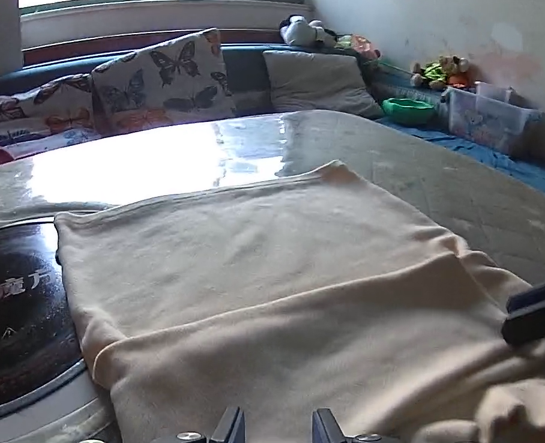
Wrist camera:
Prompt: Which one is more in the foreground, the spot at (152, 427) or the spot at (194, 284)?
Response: The spot at (152, 427).

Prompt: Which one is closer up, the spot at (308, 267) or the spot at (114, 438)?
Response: The spot at (114, 438).

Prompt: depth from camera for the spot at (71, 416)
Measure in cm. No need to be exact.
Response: Approximately 18 cm.

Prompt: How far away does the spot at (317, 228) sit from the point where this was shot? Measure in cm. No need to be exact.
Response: Approximately 35 cm.

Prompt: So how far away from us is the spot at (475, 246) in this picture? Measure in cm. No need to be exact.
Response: Approximately 35 cm.

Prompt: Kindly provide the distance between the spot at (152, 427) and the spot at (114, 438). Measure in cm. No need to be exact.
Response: Approximately 3 cm.

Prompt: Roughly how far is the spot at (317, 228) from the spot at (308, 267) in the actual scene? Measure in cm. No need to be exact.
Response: Approximately 6 cm.

